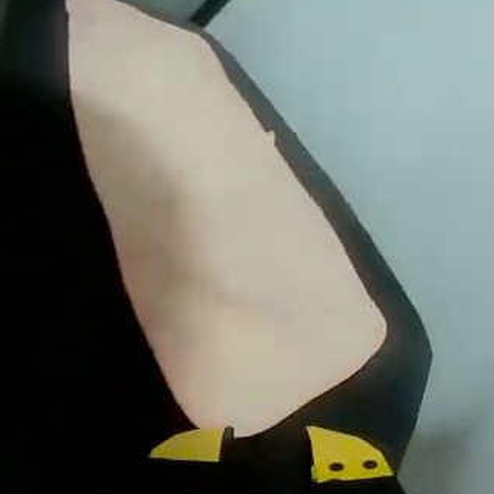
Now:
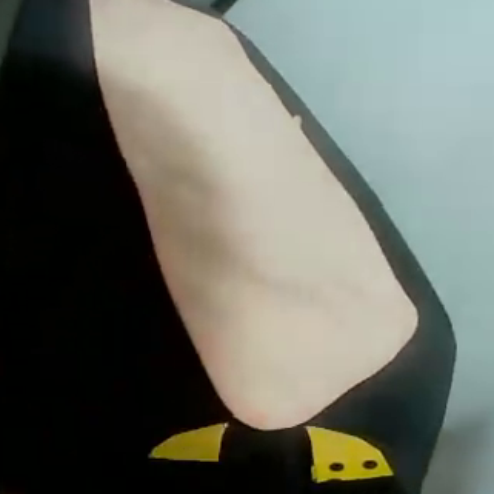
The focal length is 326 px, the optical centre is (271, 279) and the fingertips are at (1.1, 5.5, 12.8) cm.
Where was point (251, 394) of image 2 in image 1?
[216, 409]
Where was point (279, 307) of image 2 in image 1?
[244, 323]
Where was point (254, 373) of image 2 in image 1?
[218, 387]
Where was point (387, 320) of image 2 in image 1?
[356, 330]
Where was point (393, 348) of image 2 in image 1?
[361, 357]
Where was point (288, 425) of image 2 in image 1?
[258, 433]
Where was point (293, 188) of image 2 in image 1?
[263, 206]
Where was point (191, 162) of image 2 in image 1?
[161, 187]
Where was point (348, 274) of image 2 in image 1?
[316, 288]
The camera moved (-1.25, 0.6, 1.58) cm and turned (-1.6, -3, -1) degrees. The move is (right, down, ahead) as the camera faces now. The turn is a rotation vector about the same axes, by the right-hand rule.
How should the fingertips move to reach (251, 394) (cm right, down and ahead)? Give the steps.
Same point in image 1: (216, 409)
Lens distortion: too large to triangulate
Depth: about 16.1 cm
Right of the camera: about -1.0 cm
Down from the camera: about 6.0 cm
Offset = (right, down, depth) - fingertips = (-1.0, 6.0, 16.1) - (1.1, 5.5, 12.8) = (-2.1, 0.5, 3.3) cm
Is that point where the fingertips would close? no
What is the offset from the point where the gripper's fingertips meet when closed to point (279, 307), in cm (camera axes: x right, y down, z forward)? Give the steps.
Same point in image 1: (244, 323)
Lens distortion: small
Corrected for the turn = (244, 323) rotated by (1.6, 3, 1) degrees = (261, 313)
Disparity in x = 261 - 279 = -18 px
Pixels from centre = 261 - 271 = -10 px
Depth = (focal length * move right - pixels from centre * move ahead) / disparity = (326 * (-1.25) - (-10) * 1.58) / (-18) = (-407.5 - (-15.8)) / (-18) = -391.7 / (-18) = 21.8 cm
Right of the camera = (x - centre x) * depth / focal length = (279 - 271) * 21.8 / 326 = 0.5 cm
Down from the camera = (y - centre y) * depth / focal length = (307 - 279) * 21.8 / 326 = 1.9 cm
Offset = (right, down, depth) - fingertips = (0.5, 1.9, 21.8) - (1.1, 5.5, 12.8) = (-0.6, -3.6, 9.0) cm
Is that point where the fingertips would close? no
